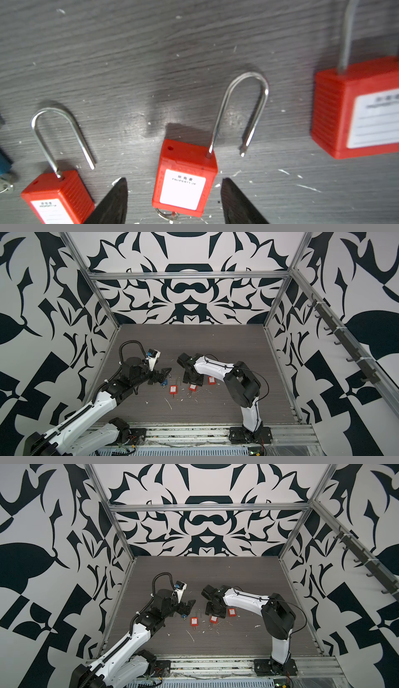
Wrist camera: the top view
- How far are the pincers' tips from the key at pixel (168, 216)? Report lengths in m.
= 0.081
